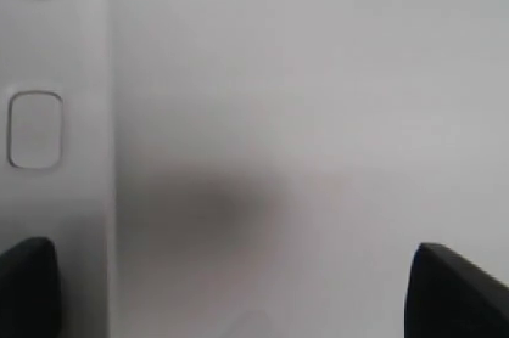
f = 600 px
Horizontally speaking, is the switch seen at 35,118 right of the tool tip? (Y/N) N
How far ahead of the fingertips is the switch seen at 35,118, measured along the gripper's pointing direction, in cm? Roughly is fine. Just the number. 2
